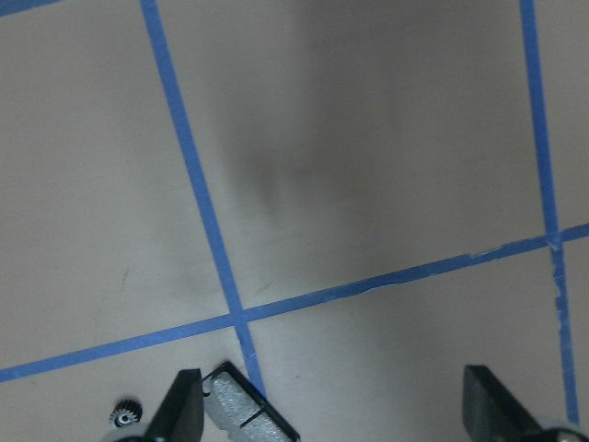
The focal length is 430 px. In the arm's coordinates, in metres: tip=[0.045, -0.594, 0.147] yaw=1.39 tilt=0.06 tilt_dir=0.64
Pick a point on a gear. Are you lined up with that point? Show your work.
Gear: pixel (127, 412)
Where the gripper would land: (305, 269)
Gap right in the picture ≈ -0.137 m
Gap up in the picture ≈ -0.106 m
Picture right, in the arm's axes = (cos(yaw), sin(yaw)) = (cos(1.39), sin(1.39)) = (0.180, 0.984)
Picture up, in the arm's axes = (-sin(yaw), cos(yaw)) = (-0.984, 0.180)
Move = gap right × picture right + gap up × picture up = -0.137 × (0.180, 0.984) + (-0.106) × (-0.984, 0.180) = (0.080, -0.154) m
Target = tip + move = (0.045, -0.594) + (0.080, -0.154) = (0.125, -0.748) m
Distance to move = √(0.080² + (-0.154)²) = 0.174 m
Lined up (within 0.02 m)? 0.174 ≥ 0.02, so no
